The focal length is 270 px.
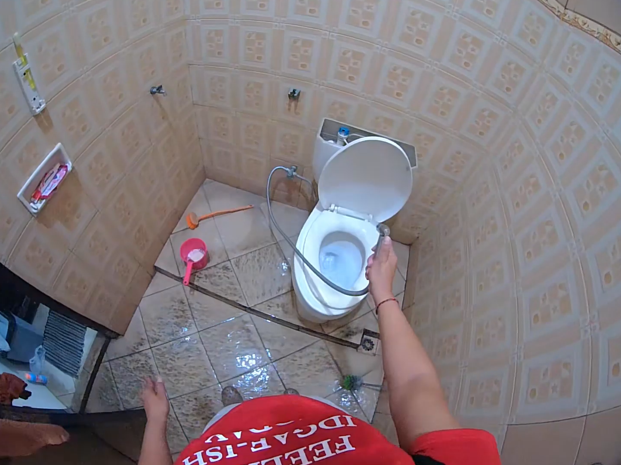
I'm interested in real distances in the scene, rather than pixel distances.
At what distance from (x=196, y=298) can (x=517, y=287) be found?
1.47 meters

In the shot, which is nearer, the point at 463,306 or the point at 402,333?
the point at 402,333

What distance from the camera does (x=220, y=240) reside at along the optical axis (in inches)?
58.48

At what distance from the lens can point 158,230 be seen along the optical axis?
126.9 cm

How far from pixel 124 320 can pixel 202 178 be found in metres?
1.02

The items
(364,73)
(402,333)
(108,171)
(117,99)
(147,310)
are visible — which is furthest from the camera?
(147,310)

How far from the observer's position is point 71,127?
527 mm

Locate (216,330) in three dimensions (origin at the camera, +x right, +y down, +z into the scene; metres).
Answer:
(-0.492, 0.523, 1.277)

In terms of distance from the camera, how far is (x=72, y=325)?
1002 mm

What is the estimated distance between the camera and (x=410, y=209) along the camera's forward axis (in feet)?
4.95

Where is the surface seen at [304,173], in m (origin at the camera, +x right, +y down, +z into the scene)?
(-0.033, -0.319, 1.405)

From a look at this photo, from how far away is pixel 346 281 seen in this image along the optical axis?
1.17 m

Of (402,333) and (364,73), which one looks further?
(364,73)

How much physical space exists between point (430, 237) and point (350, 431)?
131.5cm

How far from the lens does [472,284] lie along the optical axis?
0.87 meters

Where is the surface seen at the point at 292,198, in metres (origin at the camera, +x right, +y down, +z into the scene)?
(-0.111, -0.209, 1.617)

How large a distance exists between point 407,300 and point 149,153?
5.078ft

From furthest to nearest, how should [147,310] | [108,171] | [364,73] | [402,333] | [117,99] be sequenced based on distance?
[147,310] > [364,73] > [108,171] > [117,99] > [402,333]

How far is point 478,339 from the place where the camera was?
69.6 centimetres

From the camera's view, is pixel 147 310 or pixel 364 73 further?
pixel 147 310

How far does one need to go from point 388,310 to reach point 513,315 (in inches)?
17.98

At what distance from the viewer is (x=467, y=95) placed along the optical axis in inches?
31.99

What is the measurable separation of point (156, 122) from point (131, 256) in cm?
65.8
